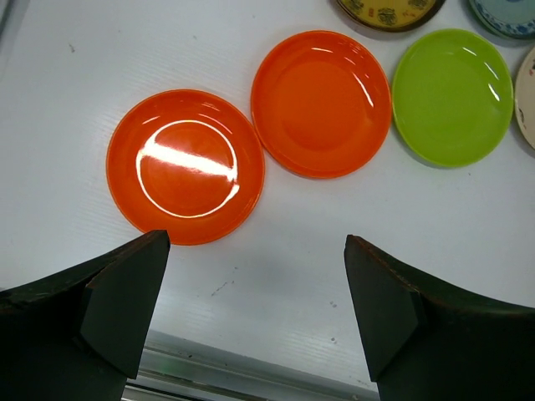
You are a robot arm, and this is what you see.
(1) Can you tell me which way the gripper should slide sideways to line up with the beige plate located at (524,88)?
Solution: Right
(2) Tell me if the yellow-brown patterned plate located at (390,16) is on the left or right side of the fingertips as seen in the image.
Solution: Right
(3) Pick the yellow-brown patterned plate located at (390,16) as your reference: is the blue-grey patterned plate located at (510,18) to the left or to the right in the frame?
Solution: Right
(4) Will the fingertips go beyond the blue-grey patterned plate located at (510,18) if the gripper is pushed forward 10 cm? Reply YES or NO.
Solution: NO
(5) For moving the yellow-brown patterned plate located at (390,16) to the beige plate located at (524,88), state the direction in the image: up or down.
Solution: Down
